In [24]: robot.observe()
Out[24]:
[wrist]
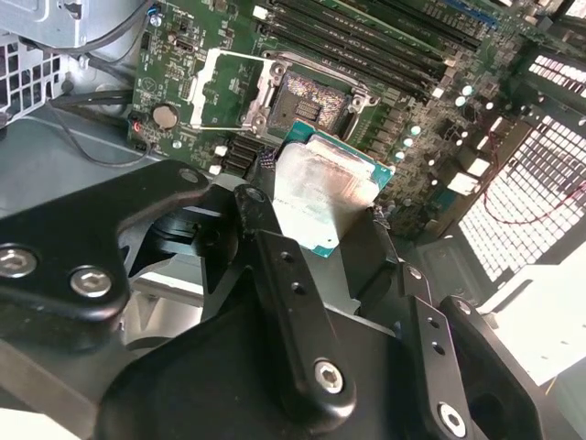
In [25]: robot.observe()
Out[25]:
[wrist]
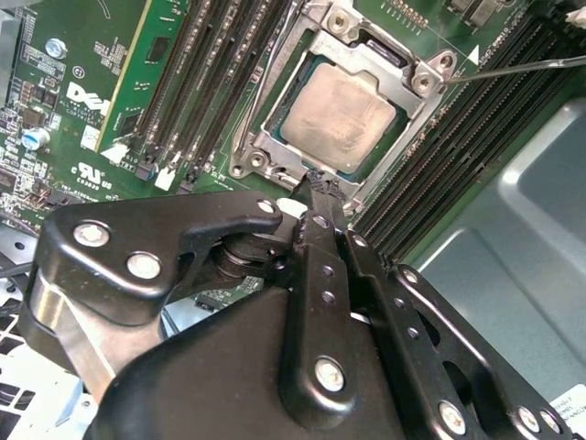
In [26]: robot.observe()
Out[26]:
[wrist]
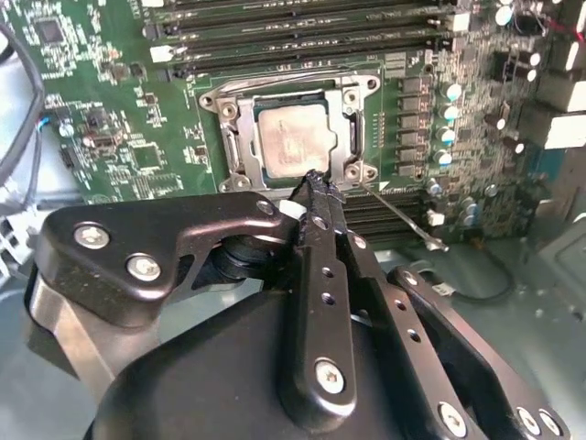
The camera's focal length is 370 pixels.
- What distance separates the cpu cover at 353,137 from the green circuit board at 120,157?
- 14.5 centimeters.
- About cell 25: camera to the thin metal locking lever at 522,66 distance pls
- 12.6 centimeters.
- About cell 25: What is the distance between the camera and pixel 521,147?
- 18.4 centimeters.
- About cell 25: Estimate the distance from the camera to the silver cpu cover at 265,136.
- 17.0 centimeters.
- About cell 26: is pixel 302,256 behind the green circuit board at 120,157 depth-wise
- No.
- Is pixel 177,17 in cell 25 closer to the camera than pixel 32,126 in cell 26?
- Yes.
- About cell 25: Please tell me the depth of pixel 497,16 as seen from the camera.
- 15.2 centimeters.
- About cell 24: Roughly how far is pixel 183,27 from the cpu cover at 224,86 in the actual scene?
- 5.3 centimeters.
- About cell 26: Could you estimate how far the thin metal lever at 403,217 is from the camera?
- 24.7 centimeters.
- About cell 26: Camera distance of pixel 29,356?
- 21.7 centimeters.
